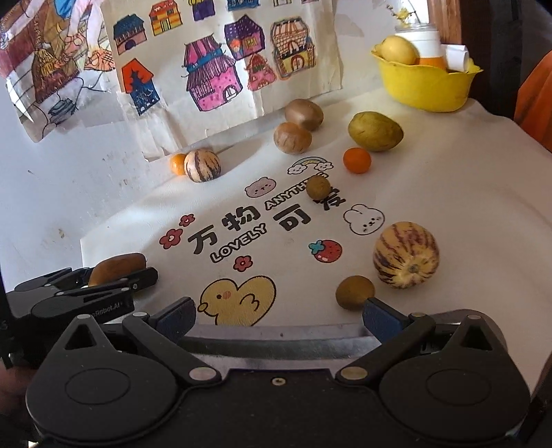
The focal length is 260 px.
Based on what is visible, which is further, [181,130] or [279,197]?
[181,130]

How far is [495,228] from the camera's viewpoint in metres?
0.201

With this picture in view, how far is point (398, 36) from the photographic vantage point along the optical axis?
0.281 metres

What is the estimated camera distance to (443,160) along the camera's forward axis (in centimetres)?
28.1

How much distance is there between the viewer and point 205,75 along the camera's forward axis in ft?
1.002

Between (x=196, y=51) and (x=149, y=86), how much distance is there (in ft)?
0.261

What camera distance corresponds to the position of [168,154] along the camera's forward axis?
0.332 metres

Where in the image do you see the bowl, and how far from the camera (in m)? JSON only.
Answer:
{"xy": [424, 86], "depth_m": 0.312}

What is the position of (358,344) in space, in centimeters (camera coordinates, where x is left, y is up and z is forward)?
(-5.4, -7.2, 15.9)

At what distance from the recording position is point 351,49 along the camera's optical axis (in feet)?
1.254

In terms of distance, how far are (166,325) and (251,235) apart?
17.8 centimetres

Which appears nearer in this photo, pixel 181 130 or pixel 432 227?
pixel 432 227

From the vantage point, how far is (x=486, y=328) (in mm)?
66

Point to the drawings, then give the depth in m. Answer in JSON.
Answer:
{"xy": [221, 59], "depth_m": 0.299}

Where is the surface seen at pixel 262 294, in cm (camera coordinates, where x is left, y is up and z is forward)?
(1.4, -4.9, 22.2)

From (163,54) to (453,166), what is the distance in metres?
0.410

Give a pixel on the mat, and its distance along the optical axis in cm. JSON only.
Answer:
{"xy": [449, 193], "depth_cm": 24.6}

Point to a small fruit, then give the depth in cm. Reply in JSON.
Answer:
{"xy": [354, 292], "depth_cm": 18.3}

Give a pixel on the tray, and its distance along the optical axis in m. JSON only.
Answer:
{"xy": [276, 341], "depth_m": 0.168}

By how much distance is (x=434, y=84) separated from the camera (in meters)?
0.299

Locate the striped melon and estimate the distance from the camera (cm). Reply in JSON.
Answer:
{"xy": [406, 254], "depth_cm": 16.8}

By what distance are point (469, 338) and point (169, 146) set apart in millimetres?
382

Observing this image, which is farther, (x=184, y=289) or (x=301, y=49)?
(x=301, y=49)
